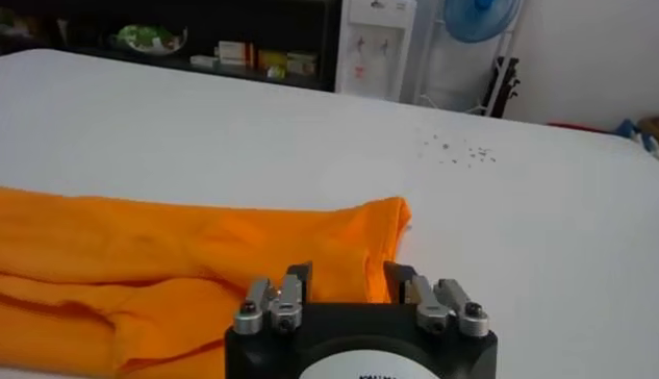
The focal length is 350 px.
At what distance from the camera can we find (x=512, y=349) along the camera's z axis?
26.1 cm

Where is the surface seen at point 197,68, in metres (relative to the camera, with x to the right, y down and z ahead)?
(-0.661, -0.606, 1.730)

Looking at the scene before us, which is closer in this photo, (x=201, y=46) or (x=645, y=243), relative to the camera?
(x=645, y=243)

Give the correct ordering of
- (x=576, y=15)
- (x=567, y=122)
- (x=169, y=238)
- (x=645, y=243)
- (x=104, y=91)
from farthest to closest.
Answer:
(x=567, y=122)
(x=576, y=15)
(x=104, y=91)
(x=645, y=243)
(x=169, y=238)

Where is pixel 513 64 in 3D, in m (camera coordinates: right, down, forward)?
(0.869, -0.591, 1.609)

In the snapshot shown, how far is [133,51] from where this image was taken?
177.6cm

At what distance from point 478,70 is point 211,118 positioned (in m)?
1.587

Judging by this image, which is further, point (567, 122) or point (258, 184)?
point (567, 122)

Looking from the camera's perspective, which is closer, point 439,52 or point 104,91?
point 104,91

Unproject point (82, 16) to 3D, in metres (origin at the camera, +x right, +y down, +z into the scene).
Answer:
(-1.381, -0.970, 1.936)

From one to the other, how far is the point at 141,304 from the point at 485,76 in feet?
6.113

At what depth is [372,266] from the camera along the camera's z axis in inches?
11.63

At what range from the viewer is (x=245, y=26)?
1.803 meters

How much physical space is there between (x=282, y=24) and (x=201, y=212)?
1657 millimetres

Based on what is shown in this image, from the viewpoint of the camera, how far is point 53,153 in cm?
42.7

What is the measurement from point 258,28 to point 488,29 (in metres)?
1.121

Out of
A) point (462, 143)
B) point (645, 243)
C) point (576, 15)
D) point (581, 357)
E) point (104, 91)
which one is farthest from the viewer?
point (576, 15)

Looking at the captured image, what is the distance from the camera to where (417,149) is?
510mm

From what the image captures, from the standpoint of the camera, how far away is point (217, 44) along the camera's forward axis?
6.194 ft

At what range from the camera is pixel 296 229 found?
33.2cm

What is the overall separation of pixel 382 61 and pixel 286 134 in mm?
1115

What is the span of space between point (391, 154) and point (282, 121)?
183 mm

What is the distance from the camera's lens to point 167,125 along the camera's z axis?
1.669 ft
